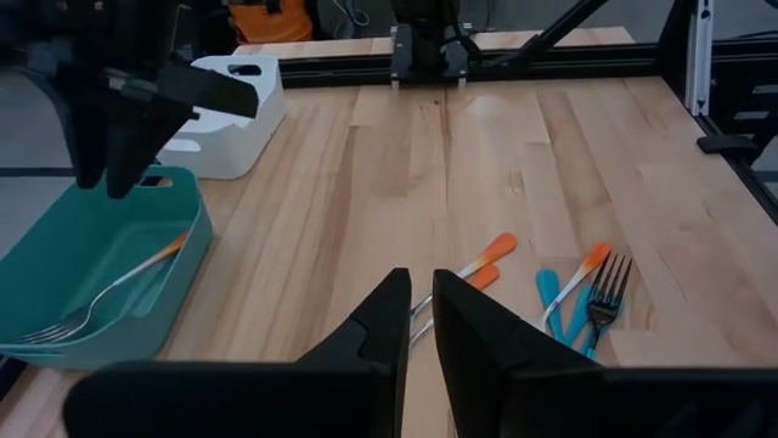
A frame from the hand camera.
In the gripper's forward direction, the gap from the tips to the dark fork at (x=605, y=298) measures 21 centimetres.
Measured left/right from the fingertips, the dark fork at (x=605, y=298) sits 18 centimetres to the right.
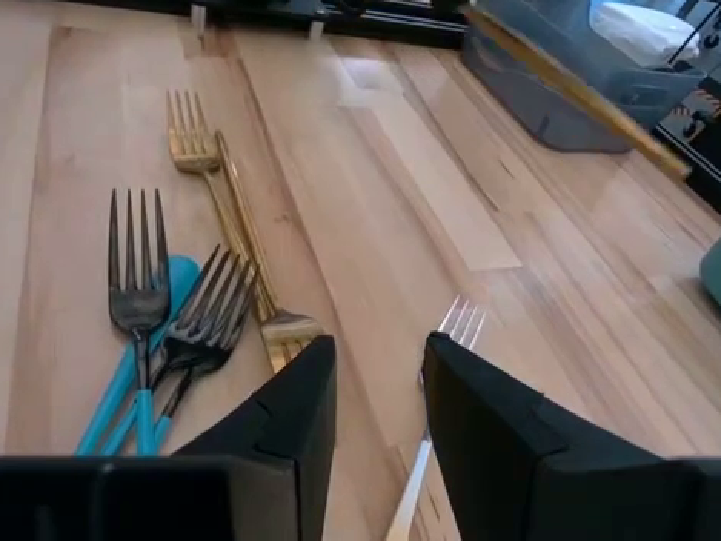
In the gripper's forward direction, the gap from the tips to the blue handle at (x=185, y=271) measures 13 centimetres.
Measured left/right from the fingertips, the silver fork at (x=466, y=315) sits 6 centimetres to the right.
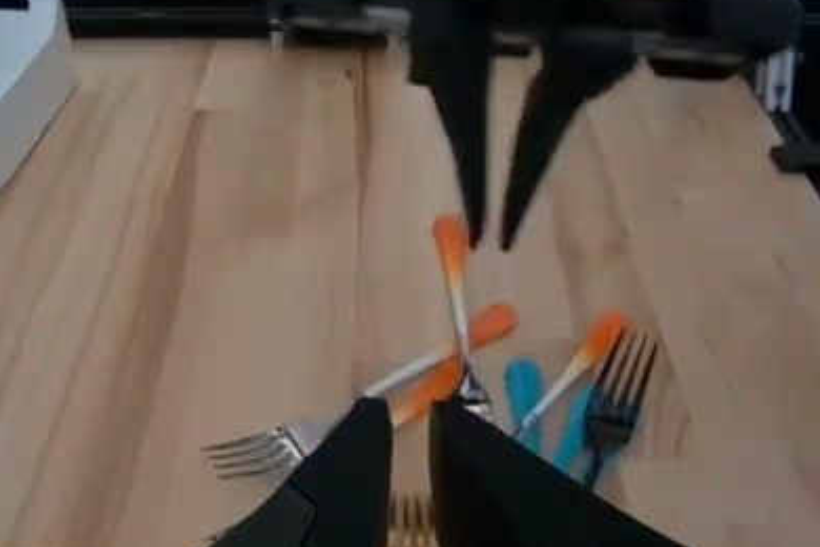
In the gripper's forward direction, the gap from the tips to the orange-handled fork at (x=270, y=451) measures 22 centimetres.
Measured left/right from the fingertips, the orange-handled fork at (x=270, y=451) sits 6 centimetres to the left.
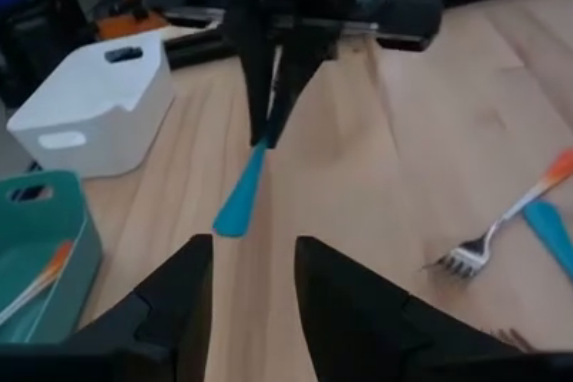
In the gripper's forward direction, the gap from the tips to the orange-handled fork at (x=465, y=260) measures 17 centimetres.
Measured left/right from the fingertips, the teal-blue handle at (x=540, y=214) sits 21 centimetres to the right.
